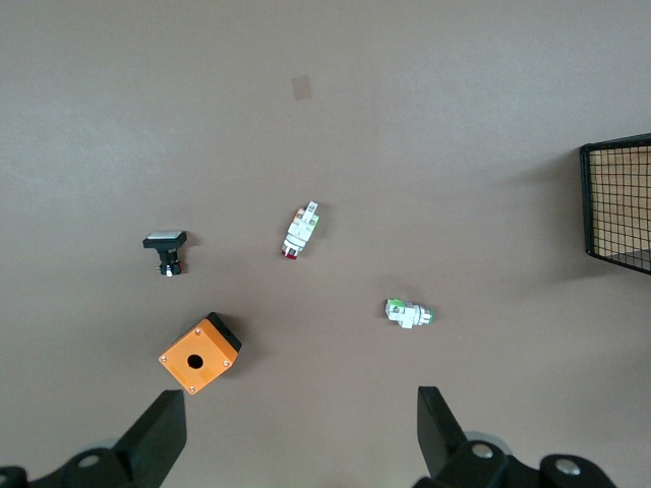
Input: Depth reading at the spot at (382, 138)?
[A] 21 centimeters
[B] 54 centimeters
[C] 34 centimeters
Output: [B]
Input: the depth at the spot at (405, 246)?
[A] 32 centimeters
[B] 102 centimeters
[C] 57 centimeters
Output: [C]
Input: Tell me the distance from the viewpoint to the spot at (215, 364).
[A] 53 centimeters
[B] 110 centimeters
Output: [A]
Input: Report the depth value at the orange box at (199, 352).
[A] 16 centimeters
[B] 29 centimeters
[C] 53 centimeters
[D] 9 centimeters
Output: [C]
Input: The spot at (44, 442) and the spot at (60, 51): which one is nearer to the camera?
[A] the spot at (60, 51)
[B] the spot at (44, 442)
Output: [A]
